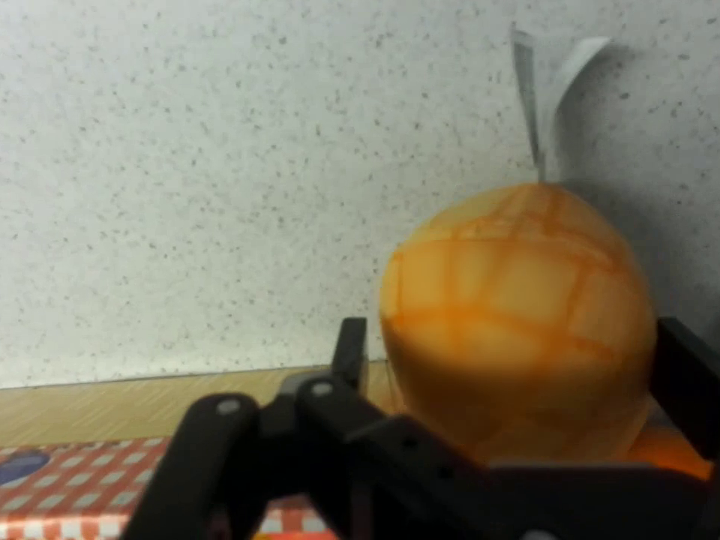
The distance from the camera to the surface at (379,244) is two hundred seven millimetres.
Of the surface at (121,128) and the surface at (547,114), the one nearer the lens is the surface at (547,114).
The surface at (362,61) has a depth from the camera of one hundred eighty millimetres.
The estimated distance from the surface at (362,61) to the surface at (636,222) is one hundred nine millimetres.
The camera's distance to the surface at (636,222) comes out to one hundred eighty-eight millimetres.
